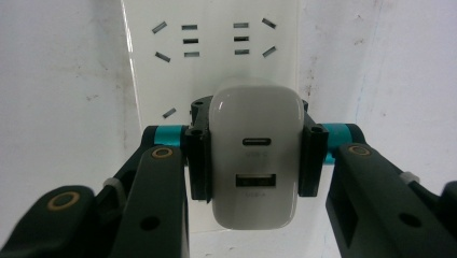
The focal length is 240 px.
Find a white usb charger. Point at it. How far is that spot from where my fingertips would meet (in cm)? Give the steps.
Where the fingertips would meet: pixel (246, 142), depth ≈ 11.2 cm
White usb charger: pixel (255, 161), depth ≈ 7.9 cm
Ahead = object depth − fingertip depth = 7.9 − 11.2 = -3.3 cm
Right of the fingertips ≈ 0.1 cm
Down from the fingertips ≈ 0.5 cm
Total distance = √(ahead² + right² + down²) = √((-3.3)² + 0.1² + 0.5²) = 3.3 cm
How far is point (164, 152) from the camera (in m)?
0.070
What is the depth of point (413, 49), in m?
0.160
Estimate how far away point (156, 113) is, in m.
0.122
